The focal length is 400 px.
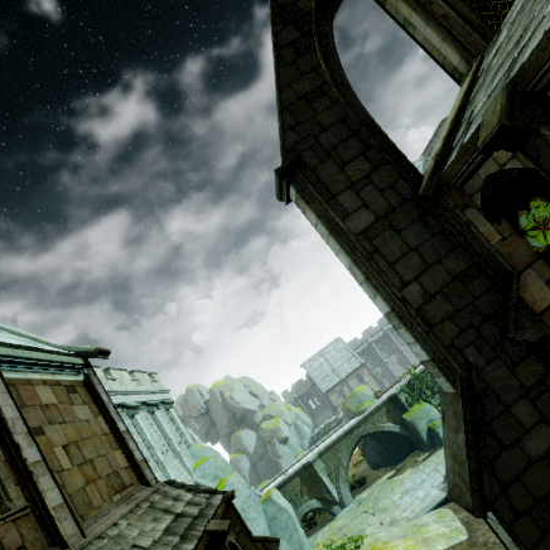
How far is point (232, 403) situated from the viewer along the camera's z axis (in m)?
66.3

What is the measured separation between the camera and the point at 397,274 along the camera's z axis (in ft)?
23.5

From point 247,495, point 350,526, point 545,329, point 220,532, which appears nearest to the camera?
point 545,329

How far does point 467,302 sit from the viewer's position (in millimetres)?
6994

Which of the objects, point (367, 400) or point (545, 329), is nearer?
point (545, 329)

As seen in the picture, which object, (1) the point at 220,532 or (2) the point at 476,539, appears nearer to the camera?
(1) the point at 220,532

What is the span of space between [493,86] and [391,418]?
3332 centimetres

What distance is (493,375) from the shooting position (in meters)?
6.65

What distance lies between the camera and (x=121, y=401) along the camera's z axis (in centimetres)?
2037

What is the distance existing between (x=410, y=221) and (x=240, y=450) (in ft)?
212

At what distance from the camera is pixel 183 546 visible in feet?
25.7

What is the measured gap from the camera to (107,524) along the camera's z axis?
26.1 feet

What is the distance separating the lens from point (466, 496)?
6367mm

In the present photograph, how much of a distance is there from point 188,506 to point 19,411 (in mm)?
4804

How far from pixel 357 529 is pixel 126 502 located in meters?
23.2

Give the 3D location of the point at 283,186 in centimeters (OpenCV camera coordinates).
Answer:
(18, -177, 802)

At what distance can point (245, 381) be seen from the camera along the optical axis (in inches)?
2753

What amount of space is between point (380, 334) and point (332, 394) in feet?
48.3

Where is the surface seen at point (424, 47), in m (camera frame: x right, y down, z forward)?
(3.59, -5.44, 9.46)

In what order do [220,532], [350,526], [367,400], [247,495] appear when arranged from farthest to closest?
1. [367,400]
2. [350,526]
3. [247,495]
4. [220,532]

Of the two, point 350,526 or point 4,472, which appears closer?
point 4,472

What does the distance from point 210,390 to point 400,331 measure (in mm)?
65763

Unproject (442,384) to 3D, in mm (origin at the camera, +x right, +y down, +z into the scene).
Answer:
(3023, 1962, 7164)
